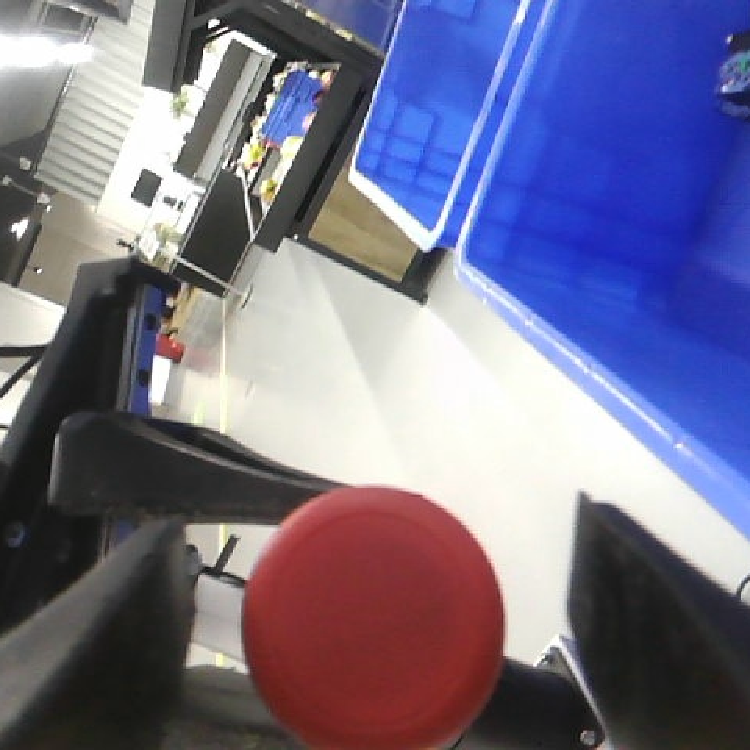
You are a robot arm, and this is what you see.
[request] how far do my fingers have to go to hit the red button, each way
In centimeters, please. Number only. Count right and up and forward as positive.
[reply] [-0.1, -0.1, -0.8]
